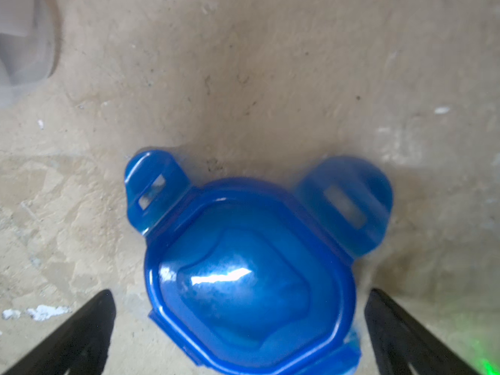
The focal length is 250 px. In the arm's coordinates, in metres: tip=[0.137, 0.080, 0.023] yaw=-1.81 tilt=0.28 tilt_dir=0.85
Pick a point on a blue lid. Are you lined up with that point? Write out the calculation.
Blue lid: pixel (252, 252)
Where the gripper would land: (245, 284)
Error right in the image ~ 0.002 m
Error up in the image ~ 0.015 m
Image right, in the arm's axes = (cos(yaw), sin(yaw)) = (cos(-1.81), sin(-1.81)) = (-0.237, -0.972)
Image up, in the arm's axes = (-sin(yaw), cos(yaw)) = (0.972, -0.237)
Move = error right * image right + error up * image up = 0.002 * (-0.237, -0.972) + 0.015 * (0.972, -0.237) = (0.014, -0.005) m
New position = tip + move = (0.137, 0.080) + (0.014, -0.005) = (0.151, 0.075) m
Length of the move = sqrt(0.014**2 + (-0.005)**2) = 0.015 m
Lined up (within 0.02 m)? 0.015 < 0.02, so yes
